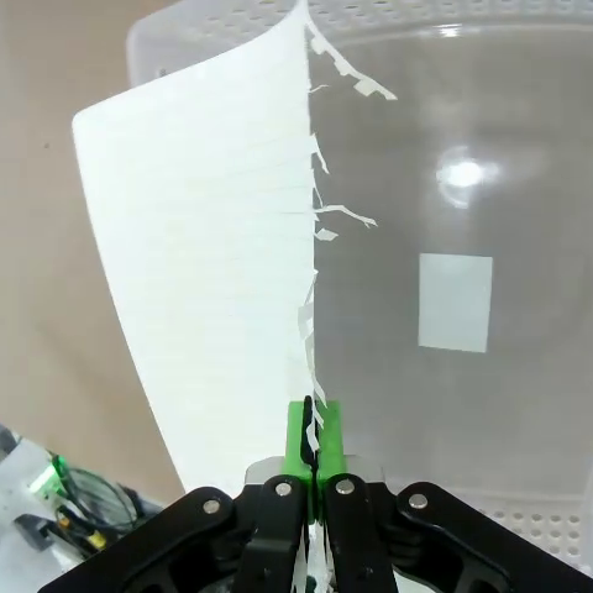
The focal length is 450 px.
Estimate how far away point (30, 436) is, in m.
0.500
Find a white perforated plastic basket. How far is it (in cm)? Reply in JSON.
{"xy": [561, 429], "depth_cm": 21.5}
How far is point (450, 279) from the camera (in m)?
0.210
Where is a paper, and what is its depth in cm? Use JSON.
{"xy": [454, 281], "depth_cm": 21.0}
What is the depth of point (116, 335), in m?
0.328
